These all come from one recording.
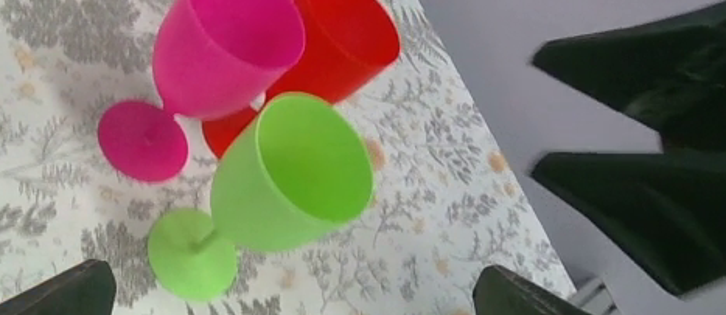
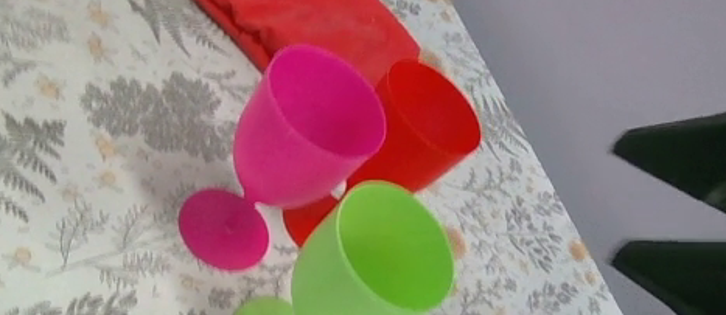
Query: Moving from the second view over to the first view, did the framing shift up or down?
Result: down
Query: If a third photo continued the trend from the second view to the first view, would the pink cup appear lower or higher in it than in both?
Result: higher
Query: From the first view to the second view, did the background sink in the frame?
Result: yes
